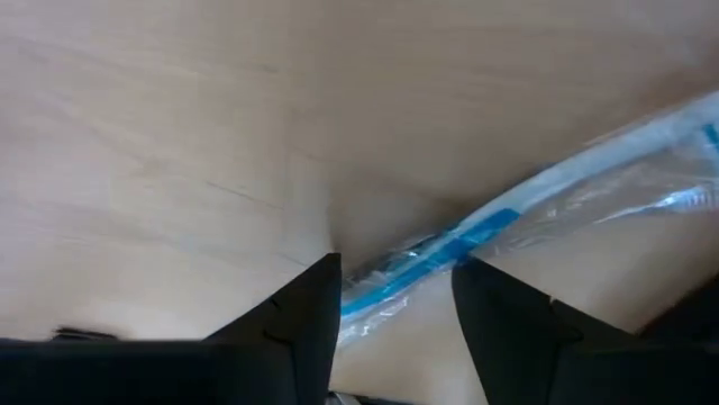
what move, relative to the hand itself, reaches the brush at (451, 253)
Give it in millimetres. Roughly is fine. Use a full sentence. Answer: I can touch the brush at (451, 253) with my fingertips by moving 15 mm right, 5 mm up and 2 mm back.
